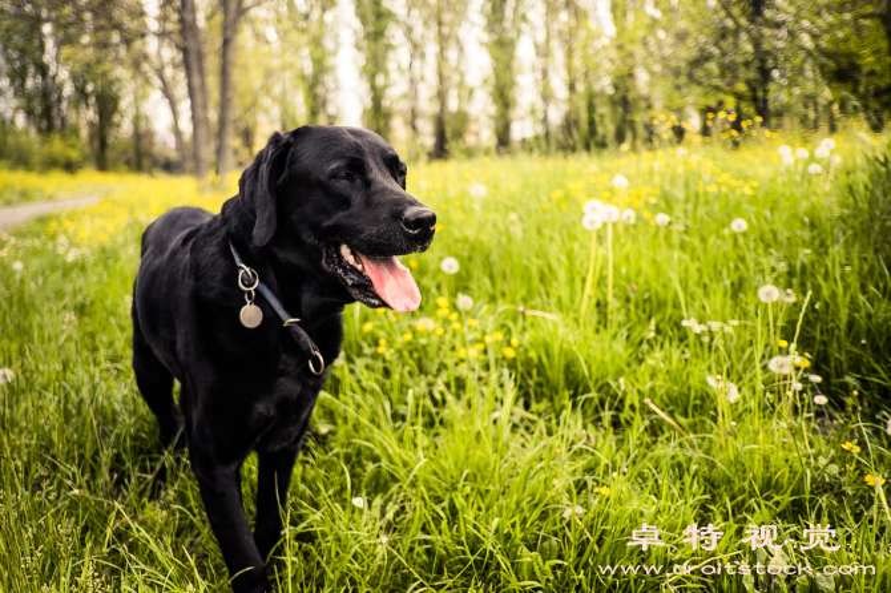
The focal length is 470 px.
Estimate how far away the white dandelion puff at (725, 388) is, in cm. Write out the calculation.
Edge pixels: (707, 375), (737, 401)
Physical span ≈ 15.3 cm
Span in pixels = √((737 − 707)² + (401 − 375)²) = 40 px
Distance from the camera = focal length × physical span / span in pixels = 470 × 15.3 / 40 = 179.8 cm
